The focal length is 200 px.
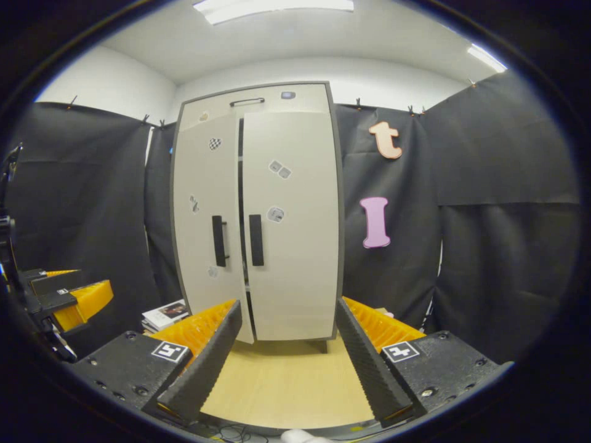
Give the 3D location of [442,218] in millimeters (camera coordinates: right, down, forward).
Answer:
(894, -29, 945)

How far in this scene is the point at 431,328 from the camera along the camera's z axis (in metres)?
0.95

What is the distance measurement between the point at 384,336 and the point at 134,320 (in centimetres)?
132.1

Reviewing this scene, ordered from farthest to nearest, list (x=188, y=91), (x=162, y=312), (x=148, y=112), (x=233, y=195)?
1. (x=188, y=91)
2. (x=148, y=112)
3. (x=162, y=312)
4. (x=233, y=195)

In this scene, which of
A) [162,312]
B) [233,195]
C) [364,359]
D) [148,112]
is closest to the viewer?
[364,359]

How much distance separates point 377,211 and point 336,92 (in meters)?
0.97

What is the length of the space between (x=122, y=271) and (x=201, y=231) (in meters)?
0.79

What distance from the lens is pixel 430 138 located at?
3.055 feet

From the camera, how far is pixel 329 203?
502 mm

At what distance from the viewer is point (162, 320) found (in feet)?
1.76

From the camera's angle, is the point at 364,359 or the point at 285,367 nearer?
the point at 364,359

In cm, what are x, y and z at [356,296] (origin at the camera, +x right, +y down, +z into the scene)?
(37.4, 50.6, 106.5)

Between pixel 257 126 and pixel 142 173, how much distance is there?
971 mm

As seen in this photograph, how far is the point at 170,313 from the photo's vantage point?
60.8 centimetres

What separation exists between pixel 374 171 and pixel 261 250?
91.2 cm

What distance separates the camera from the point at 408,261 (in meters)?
1.02

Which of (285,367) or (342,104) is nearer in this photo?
(285,367)

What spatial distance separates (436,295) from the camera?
964 millimetres

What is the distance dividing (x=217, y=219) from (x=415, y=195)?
1.08 metres

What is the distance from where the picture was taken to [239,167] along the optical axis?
47.4 cm

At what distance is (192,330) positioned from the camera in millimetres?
87

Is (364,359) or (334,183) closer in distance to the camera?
(364,359)

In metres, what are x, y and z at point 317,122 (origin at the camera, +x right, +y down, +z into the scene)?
(0.064, -0.316, 0.484)
